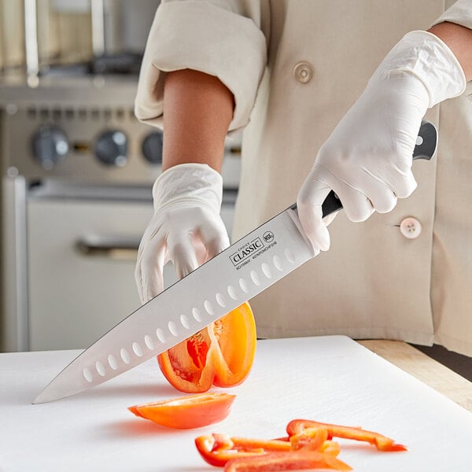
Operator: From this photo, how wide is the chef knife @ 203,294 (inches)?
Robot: 1.6 inches
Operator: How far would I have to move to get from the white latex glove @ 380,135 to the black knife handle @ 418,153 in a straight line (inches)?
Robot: 1.8 inches
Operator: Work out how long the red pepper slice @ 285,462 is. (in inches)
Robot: 3.2 inches
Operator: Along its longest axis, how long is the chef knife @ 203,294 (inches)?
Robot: 15.1 inches
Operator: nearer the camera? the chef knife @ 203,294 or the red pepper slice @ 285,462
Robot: The red pepper slice
